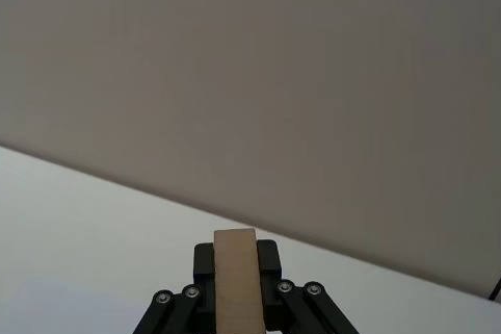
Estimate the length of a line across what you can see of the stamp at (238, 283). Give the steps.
Physical size ≈ 1.6 cm
Endpoints: (215, 285), (260, 282)
Apparent size = √((260 − 215)² + (285 − 282)²) = 45 px
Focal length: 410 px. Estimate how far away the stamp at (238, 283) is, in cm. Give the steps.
Distance from the camera = focal length × physical size / apparent size = 410 × 1.6 / 45 = 14.6 cm
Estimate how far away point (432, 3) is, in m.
0.324
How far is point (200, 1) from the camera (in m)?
0.382
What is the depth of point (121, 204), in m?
0.422
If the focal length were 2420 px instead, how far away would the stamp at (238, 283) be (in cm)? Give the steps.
Distance from the camera = focal length × physical size / apparent size = 2420 × 1.6 / 45 = 86.0 cm
